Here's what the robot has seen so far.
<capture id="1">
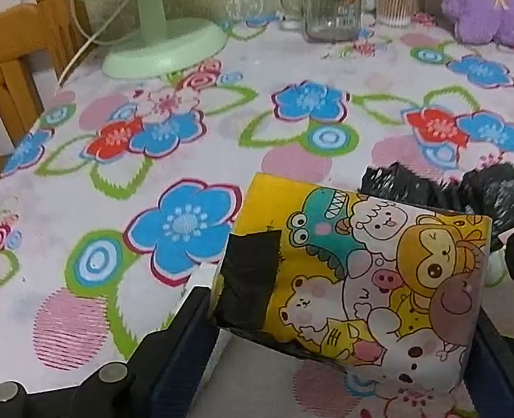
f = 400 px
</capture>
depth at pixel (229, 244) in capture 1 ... 11.9 cm.
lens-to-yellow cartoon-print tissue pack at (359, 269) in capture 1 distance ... 10.0 cm.
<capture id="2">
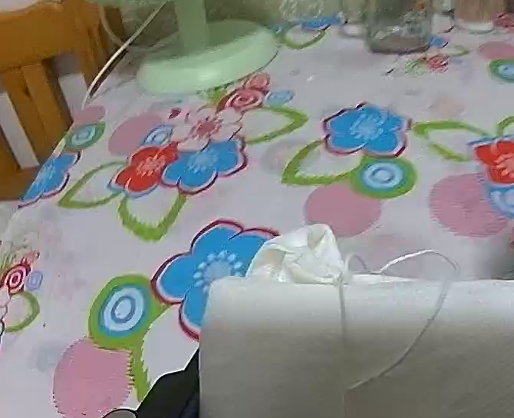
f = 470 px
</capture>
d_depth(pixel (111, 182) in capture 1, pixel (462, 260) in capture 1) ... 22.4 cm.
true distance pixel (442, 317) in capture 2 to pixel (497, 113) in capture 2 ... 34.9 cm.
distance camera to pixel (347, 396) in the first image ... 17.4 cm.
